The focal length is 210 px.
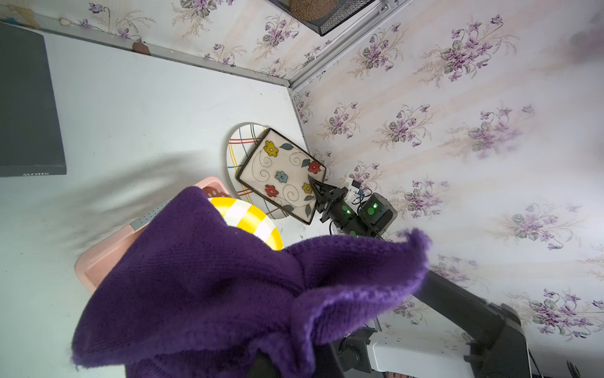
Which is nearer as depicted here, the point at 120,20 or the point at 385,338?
the point at 120,20

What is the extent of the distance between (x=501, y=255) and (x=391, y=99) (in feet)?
1.707

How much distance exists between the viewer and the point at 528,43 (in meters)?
0.483

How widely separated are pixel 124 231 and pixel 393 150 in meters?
0.703

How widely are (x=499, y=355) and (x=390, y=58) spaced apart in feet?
2.260

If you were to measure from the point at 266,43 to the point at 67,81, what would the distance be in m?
0.439

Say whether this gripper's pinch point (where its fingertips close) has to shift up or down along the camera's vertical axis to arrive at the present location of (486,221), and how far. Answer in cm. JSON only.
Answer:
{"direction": "down", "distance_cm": 4.0}

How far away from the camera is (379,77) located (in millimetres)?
679

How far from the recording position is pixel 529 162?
0.518 m

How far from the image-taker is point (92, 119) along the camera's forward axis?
33.8 centimetres

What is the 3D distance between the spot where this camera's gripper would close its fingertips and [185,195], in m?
0.090

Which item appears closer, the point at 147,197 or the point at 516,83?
the point at 147,197

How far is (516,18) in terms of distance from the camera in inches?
19.13

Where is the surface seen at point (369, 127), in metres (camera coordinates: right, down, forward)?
(0.243, -0.191, 0.728)

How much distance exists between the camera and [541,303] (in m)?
0.555

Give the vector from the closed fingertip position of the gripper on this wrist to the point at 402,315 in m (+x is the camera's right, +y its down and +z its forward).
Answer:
(0.381, 0.391, 0.677)

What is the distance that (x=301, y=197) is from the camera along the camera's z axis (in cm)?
59.9

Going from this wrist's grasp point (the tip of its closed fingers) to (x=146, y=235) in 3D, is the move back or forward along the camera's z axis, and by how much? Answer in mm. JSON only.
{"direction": "forward", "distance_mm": 18}

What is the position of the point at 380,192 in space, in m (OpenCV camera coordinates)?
(0.291, 0.021, 0.748)

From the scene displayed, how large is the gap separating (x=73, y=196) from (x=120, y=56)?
25.3cm

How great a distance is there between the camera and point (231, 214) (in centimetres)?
38.0

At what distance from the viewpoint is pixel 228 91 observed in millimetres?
560

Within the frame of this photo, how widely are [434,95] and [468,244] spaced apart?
420 mm

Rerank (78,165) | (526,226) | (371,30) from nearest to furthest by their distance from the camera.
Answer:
(78,165), (526,226), (371,30)

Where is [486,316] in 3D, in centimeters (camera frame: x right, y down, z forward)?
(30.1, 19.4, 33.7)

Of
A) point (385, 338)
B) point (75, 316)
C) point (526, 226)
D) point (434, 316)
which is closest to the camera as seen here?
point (75, 316)
